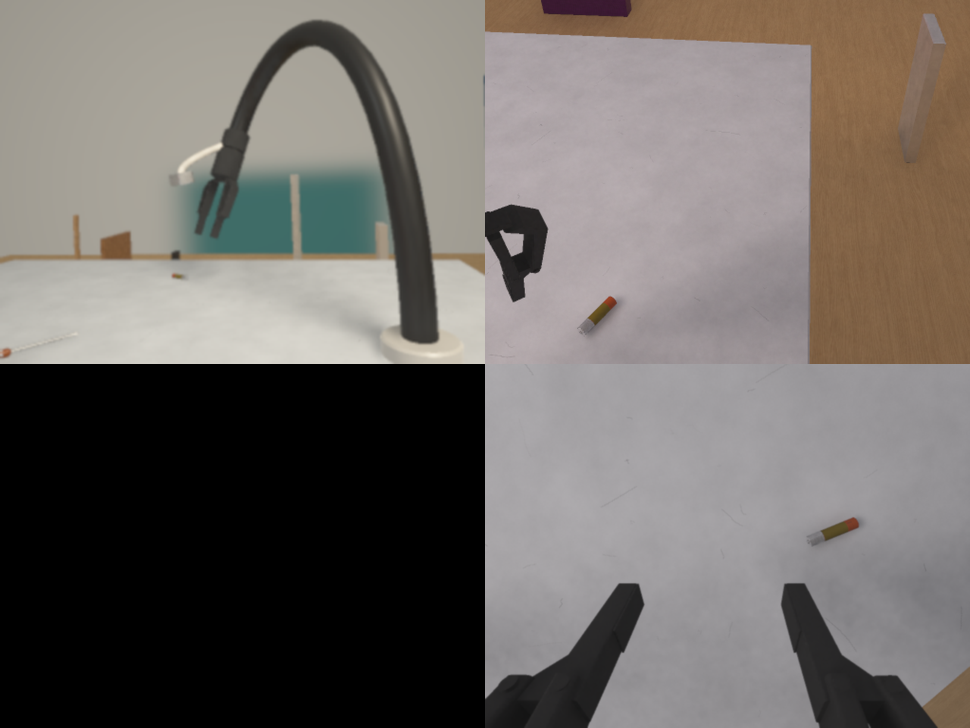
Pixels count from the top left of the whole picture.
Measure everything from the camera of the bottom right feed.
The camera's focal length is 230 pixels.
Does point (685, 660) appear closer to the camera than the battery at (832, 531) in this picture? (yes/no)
No
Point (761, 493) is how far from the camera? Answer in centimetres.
20.3 cm
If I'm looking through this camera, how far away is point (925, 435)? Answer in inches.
7.6 in
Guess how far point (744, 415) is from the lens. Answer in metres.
0.193 m
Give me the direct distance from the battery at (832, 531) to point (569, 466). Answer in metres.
0.241 m
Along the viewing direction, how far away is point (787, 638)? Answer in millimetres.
225 mm
